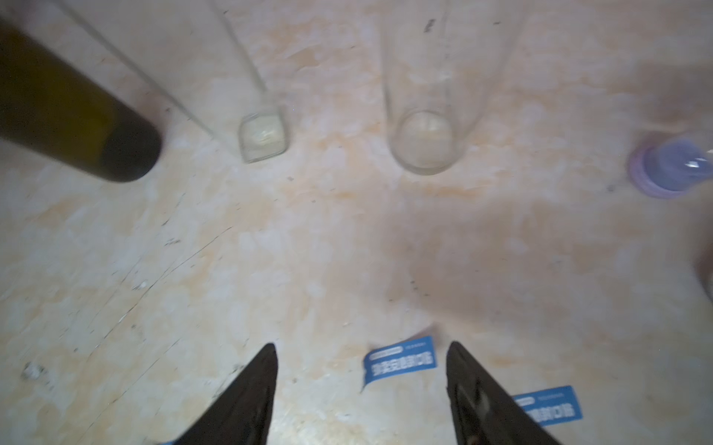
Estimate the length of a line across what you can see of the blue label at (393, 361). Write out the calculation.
True span ≈ 5.8 cm
Edges: (364, 370), (434, 350)
Span in pixels = √((434 − 364)² + (370 − 350)²) = 73 px
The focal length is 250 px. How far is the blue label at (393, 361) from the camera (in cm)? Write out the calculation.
Depth = focal length × true span / span in pixels = 250 × 5.8 / 73 = 19.9 cm
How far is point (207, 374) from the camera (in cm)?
21.5
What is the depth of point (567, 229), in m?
0.21
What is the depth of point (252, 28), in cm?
31.8
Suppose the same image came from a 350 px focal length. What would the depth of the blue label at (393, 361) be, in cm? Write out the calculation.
Depth = focal length × true span / span in pixels = 350 × 5.8 / 73 = 27.8 cm
